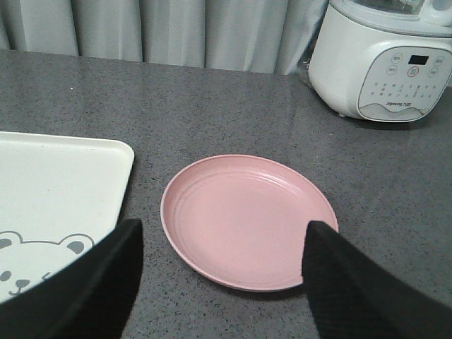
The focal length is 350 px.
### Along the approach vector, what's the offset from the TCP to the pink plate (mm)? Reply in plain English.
Ignoring sideways offset, the pink plate is ahead of the fingertips along the tool axis by 263 mm.

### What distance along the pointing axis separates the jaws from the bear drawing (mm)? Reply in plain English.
Along the gripper's pointing direction, the bear drawing lies ahead of the fingertips by 178 mm.

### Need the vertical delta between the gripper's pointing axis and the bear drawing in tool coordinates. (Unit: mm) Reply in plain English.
For the arm to point straight at the bear drawing, its up/down shift in the gripper's own frame is 142 mm down.

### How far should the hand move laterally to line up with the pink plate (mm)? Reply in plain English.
The lateral shift required before the jaws line up with the pink plate is 17 mm to the right.

